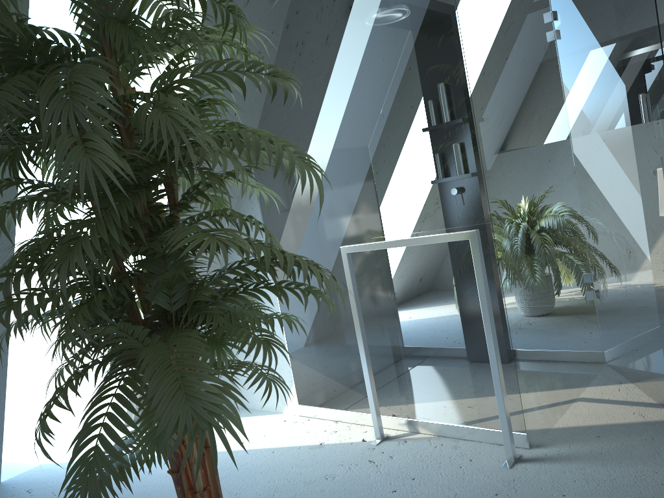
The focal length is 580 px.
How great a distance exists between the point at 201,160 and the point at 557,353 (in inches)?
98.9

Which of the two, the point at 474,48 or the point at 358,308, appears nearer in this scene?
the point at 358,308

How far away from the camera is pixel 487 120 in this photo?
10.2ft

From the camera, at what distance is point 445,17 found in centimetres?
209

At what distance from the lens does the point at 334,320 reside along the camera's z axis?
107 inches

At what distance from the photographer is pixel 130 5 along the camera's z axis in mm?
1513

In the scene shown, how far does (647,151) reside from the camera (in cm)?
206

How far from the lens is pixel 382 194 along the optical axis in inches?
94.8

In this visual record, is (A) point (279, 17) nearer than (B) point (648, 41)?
No

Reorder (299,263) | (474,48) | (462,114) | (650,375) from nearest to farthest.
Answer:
(299,263) < (462,114) < (650,375) < (474,48)

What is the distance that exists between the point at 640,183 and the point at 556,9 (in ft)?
3.46

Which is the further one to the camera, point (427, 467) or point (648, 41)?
point (427, 467)

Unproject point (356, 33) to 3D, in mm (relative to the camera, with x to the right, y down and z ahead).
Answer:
(99, -881, 2350)

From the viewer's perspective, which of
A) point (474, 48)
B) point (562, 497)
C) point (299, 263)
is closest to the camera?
point (299, 263)

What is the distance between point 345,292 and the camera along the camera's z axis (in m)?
2.63

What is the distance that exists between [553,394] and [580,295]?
583 mm

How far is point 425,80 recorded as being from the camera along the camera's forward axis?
2.19 m

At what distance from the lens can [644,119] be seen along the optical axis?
2.03 metres

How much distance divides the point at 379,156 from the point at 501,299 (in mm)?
755

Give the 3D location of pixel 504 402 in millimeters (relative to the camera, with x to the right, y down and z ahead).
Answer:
(620, 552, 2070)

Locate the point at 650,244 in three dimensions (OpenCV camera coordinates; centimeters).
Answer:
(120, -2, 217)

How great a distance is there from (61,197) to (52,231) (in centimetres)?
22

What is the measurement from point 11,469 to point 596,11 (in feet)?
11.3
